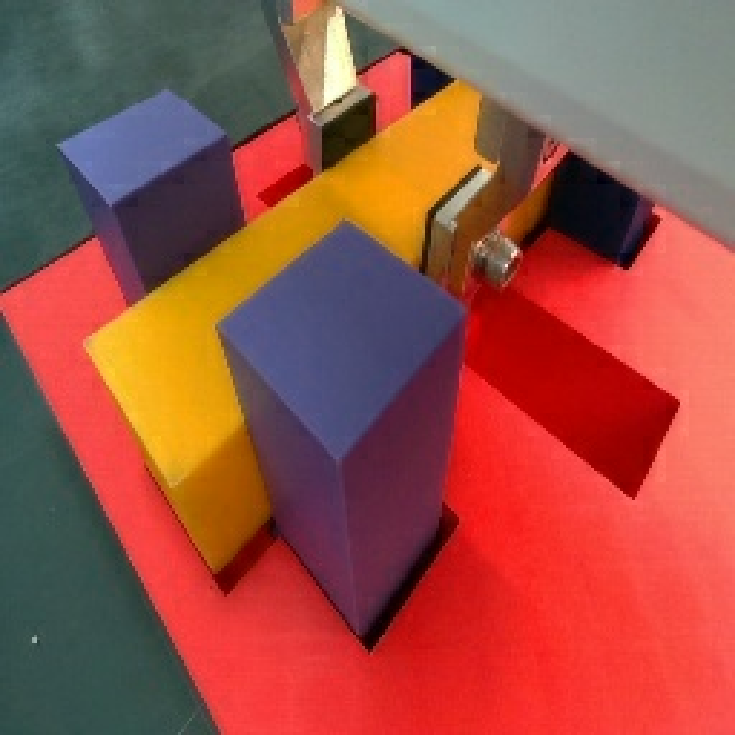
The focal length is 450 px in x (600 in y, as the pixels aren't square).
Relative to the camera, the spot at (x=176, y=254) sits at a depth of 11.3 centimetres.
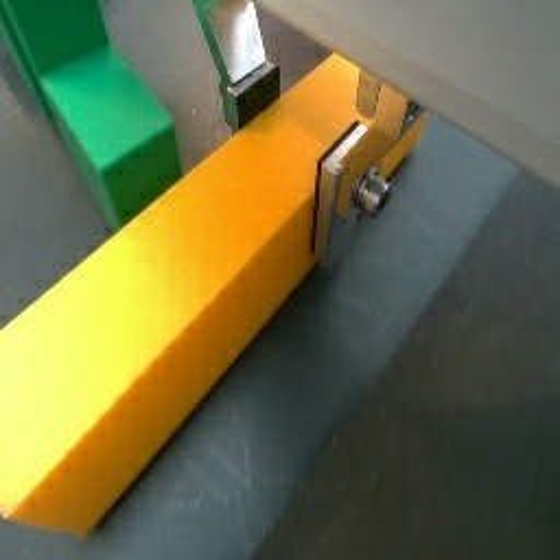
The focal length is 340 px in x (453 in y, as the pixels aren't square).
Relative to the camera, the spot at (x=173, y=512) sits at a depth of 11.2 centimetres.
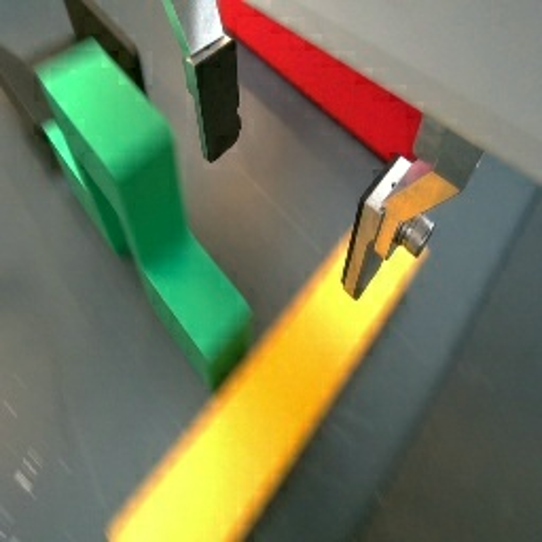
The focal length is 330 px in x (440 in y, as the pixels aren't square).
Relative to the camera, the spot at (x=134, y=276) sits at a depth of 22.6 centimetres.
